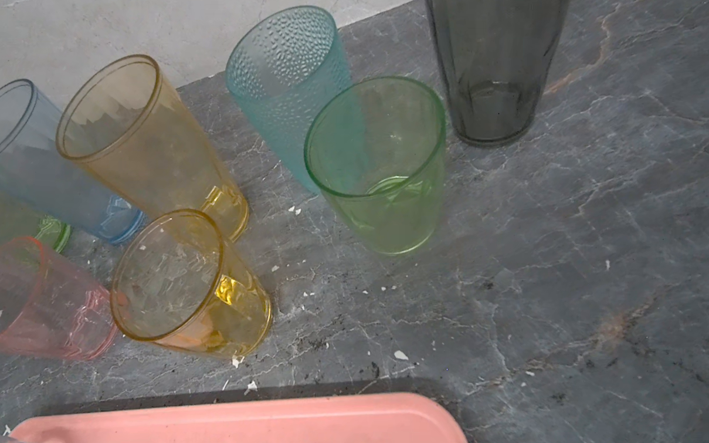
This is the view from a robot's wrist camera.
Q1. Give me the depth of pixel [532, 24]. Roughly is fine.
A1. 236 millimeters.

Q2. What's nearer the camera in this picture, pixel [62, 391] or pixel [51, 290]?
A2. Pixel [51, 290].

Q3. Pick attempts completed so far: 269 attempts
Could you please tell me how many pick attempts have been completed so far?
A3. So far, 269 attempts have been completed.

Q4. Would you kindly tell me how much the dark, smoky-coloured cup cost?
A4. The photo can't tell me that.

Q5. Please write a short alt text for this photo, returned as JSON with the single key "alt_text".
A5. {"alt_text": "Colourful see-through cups on a grey, veined surface, with a pink object at the bottom edge"}

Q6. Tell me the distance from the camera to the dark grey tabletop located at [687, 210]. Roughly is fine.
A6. 261 millimeters.

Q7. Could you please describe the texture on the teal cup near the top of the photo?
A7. Small raised bumps

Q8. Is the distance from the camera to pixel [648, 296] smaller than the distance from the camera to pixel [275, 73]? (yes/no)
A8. Yes.

